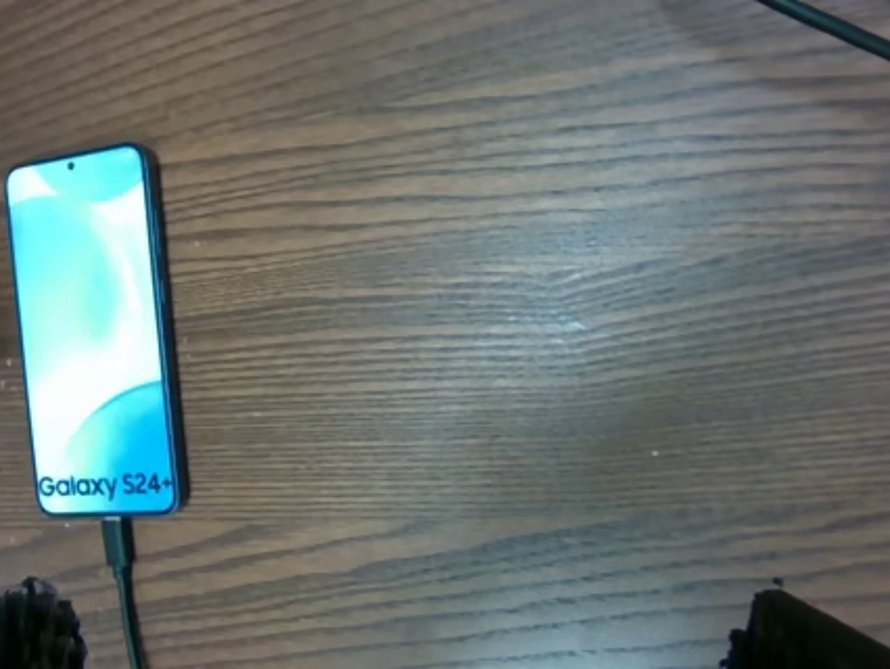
Based on the photo, the length of the phone is estimated at 6.2 in.
The camera is separated from the phone by 11.4 in.
